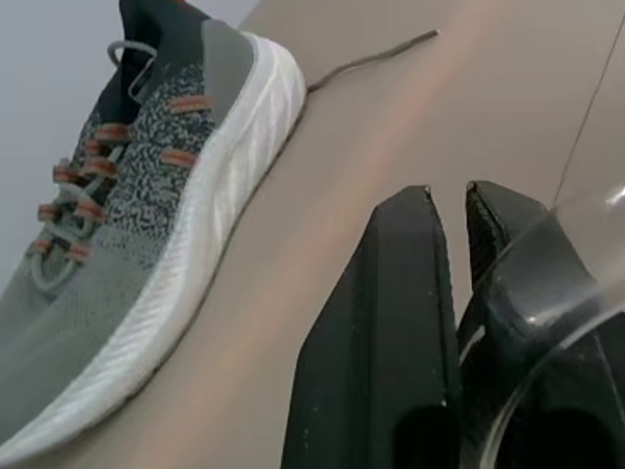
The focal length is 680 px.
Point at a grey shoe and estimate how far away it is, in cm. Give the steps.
Position in the image: (194, 115)
Edge pixels: (8, 462), (226, 24)
Span in pixels = √((226 - 8)² + (462 - 24)²) = 489 px
Real span ≈ 23.5 cm
Depth = focal length × real span / span in pixels = 680 × 23.5 / 489 = 32.7 cm
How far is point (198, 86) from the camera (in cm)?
34.7
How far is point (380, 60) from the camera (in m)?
0.394
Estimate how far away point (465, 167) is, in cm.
28.2
